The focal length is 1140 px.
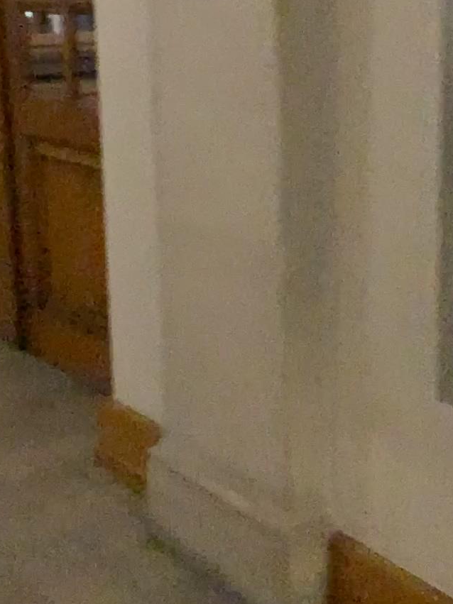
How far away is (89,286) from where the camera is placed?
4123 millimetres

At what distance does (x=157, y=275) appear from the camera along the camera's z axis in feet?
10.2

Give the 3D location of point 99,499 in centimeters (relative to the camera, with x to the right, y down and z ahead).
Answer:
(-37, 57, 335)

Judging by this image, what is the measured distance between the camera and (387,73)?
90.9 inches

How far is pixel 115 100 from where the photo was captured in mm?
3174

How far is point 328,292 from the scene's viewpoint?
2488 millimetres

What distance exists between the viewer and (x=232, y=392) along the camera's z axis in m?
2.74

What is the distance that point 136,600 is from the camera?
9.30 ft

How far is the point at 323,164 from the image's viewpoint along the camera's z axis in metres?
2.39

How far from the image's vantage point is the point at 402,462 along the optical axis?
247cm
